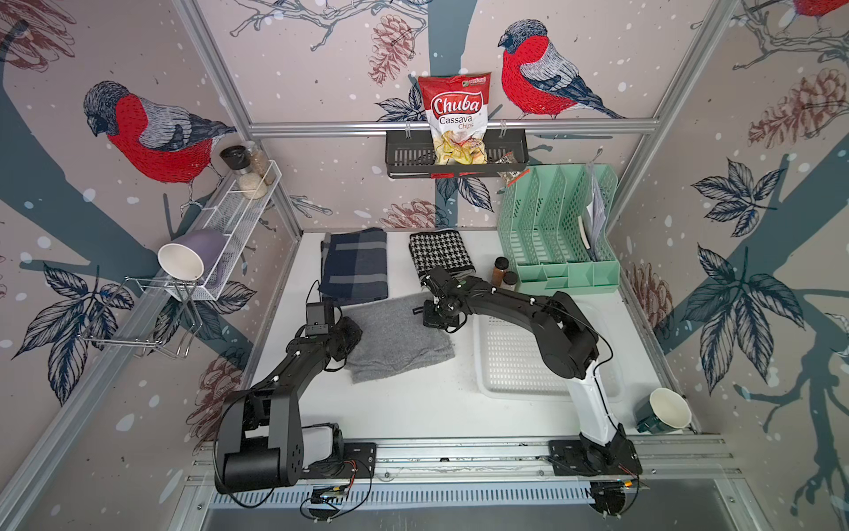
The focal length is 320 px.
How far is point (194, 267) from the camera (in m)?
0.627
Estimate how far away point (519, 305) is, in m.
0.601
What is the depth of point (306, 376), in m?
0.559
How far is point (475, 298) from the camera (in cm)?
68.2
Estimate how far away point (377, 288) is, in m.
1.042
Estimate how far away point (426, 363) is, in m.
0.884
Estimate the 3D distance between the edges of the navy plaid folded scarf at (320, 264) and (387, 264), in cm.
23.2
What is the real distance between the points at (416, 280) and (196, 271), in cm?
60.6
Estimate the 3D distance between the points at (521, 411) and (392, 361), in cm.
36.0
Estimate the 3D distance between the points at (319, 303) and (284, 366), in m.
0.200
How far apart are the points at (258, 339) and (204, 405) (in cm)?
24.2
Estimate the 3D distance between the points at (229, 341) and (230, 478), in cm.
57.7
